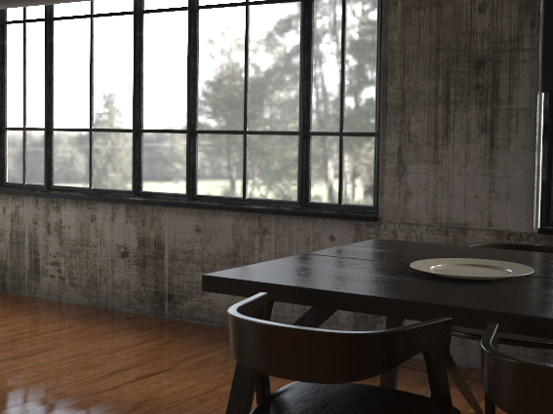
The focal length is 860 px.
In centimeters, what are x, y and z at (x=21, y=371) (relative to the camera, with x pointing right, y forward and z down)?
(-167, 577, 108)

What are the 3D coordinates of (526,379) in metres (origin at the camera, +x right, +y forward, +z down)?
(0.67, 2.31, 0.46)

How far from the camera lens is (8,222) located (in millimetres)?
8468

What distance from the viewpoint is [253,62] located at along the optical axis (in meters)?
6.92

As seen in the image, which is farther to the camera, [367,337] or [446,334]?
[446,334]

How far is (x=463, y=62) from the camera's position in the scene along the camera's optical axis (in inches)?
230

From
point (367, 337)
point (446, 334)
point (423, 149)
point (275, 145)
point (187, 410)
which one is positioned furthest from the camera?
point (275, 145)

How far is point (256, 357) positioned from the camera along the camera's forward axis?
9.19ft

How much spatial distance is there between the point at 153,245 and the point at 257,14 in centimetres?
217

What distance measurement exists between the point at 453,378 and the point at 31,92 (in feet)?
17.4

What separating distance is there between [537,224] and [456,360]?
1.11 metres

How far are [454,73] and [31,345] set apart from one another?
11.9 feet

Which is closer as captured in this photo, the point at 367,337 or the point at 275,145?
the point at 367,337

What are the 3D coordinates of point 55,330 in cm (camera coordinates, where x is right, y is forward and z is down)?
(-175, 694, 98)

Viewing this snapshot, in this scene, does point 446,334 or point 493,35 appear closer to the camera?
point 446,334

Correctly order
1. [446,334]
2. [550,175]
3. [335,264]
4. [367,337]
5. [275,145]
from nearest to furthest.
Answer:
[367,337] → [446,334] → [335,264] → [550,175] → [275,145]

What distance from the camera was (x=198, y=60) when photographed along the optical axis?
7216 millimetres

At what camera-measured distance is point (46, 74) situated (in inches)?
321

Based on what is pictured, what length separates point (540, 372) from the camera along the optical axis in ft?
7.47

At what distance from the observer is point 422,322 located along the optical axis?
110 inches

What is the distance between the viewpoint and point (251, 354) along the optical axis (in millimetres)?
2816

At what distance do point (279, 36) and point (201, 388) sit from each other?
2.85 metres

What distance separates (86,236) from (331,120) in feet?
8.83
